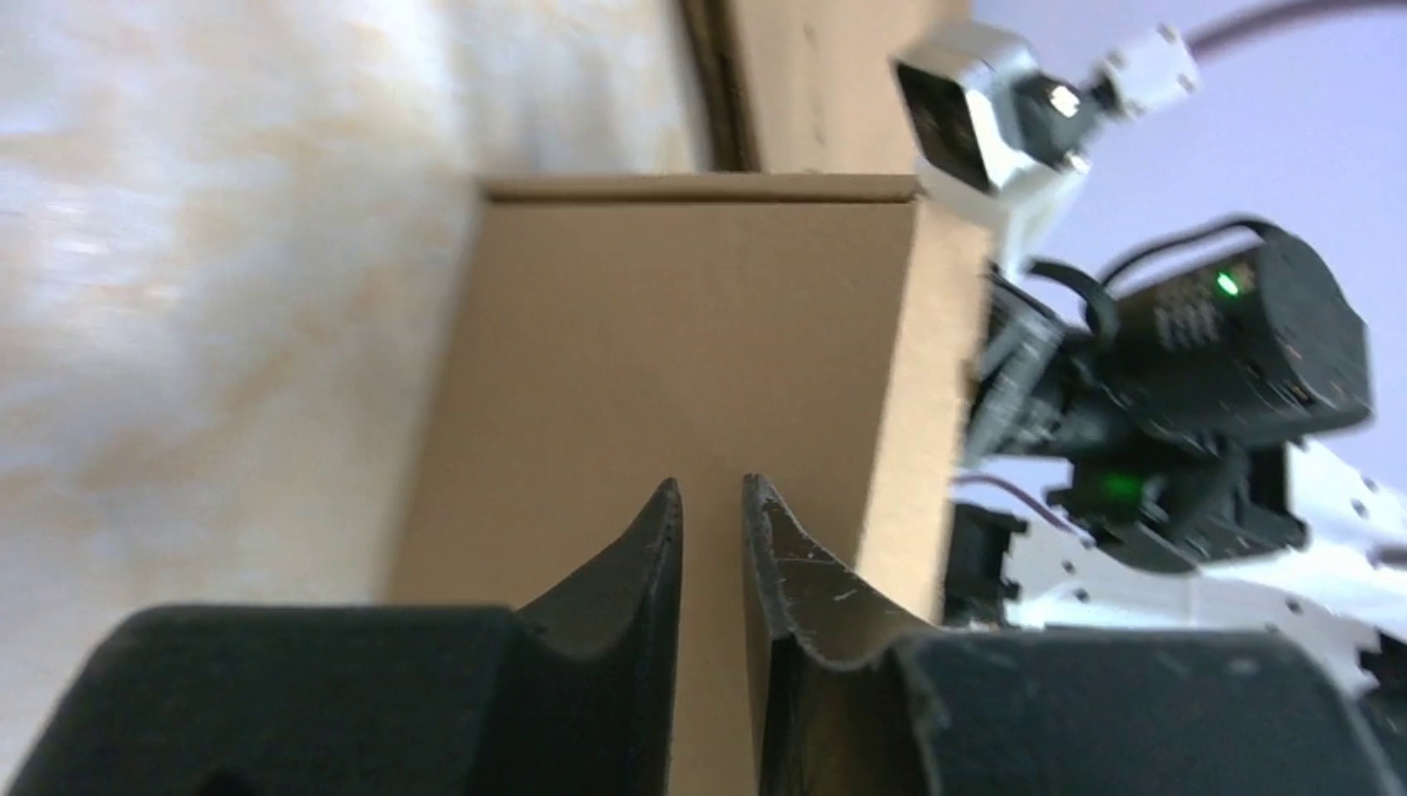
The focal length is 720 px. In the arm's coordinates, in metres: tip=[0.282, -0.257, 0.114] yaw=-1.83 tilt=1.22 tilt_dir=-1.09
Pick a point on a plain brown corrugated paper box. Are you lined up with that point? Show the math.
Plain brown corrugated paper box: pixel (715, 324)
Where the gripper would land, going straight down: (380, 439)
Offset right in the image ~ 0.027 m
Offset up in the image ~ 0.032 m
Image right, in the arm's axes = (cos(yaw), sin(yaw)) = (cos(-1.83), sin(-1.83)) = (-0.256, -0.967)
Image up, in the arm's axes = (-sin(yaw), cos(yaw)) = (0.967, -0.256)
Move = offset right * image right + offset up * image up = 0.027 * (-0.256, -0.967) + 0.032 * (0.967, -0.256) = (0.024, -0.034) m
Goal = tip + move = (0.282, -0.257) + (0.024, -0.034) = (0.306, -0.291) m
Distance to move = sqrt(0.024**2 + (-0.034)**2) = 0.042 m
Lined up (within 0.02 m)? 0.042 >= 0.02, so no
